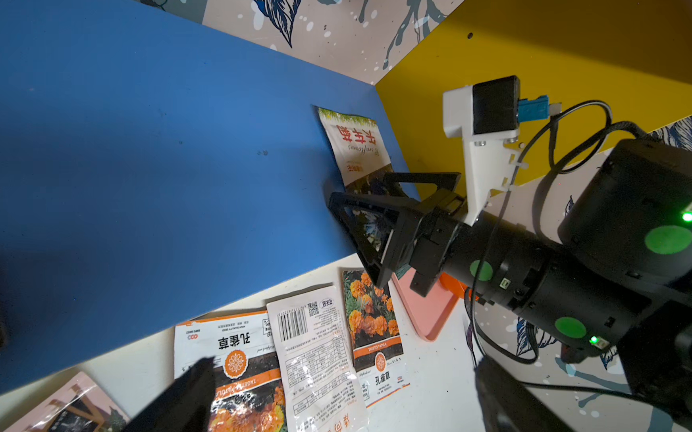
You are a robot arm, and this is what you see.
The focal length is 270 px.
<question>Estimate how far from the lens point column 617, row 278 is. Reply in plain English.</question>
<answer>It's 14.2 cm away.</answer>
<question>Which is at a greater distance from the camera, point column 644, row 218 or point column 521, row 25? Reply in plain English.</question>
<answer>Point column 521, row 25 lies farther out.</answer>
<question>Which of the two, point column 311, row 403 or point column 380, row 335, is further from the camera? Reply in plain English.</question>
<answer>Point column 380, row 335 lies farther out.</answer>
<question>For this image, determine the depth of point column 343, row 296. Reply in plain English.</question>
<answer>It's roughly 40.6 cm from the lens.</answer>
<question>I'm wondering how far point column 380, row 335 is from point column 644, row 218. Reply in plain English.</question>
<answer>About 35.6 cm, straight-line.</answer>
